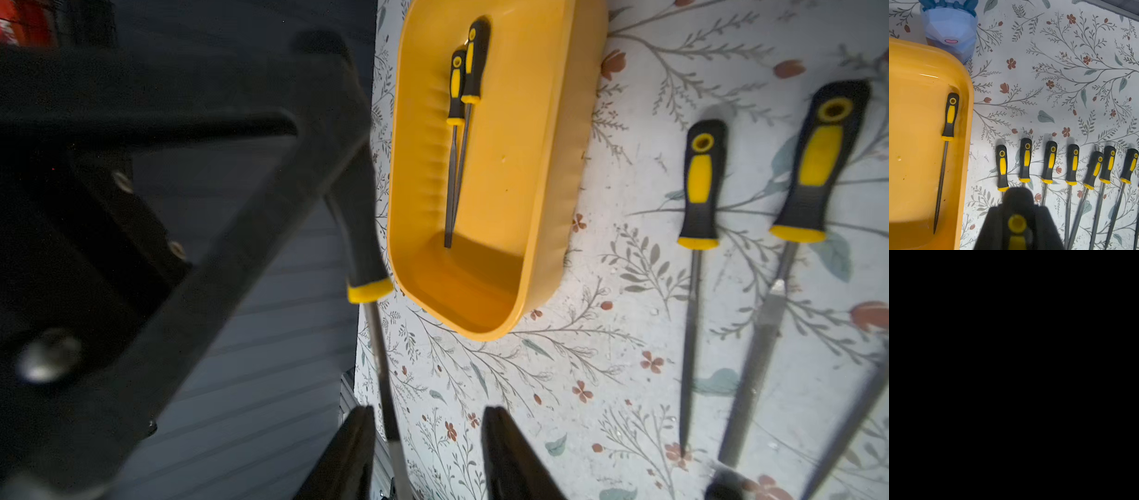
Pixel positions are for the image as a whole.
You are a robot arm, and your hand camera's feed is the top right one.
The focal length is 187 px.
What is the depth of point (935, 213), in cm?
24.5
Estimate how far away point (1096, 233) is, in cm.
31.6
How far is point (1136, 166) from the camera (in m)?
0.356
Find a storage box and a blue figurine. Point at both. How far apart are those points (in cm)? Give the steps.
Storage box: at (900, 163), depth ≈ 24.0 cm
Blue figurine: at (948, 25), depth ≈ 18.4 cm
Offset across the image ≈ 16.5 cm
Depth offset = 24.0 - 18.4 = 5.6 cm
Straight-line distance = √(offset across the image² + depth offset²) = √(16.5² + 5.6²) = 17.4 cm
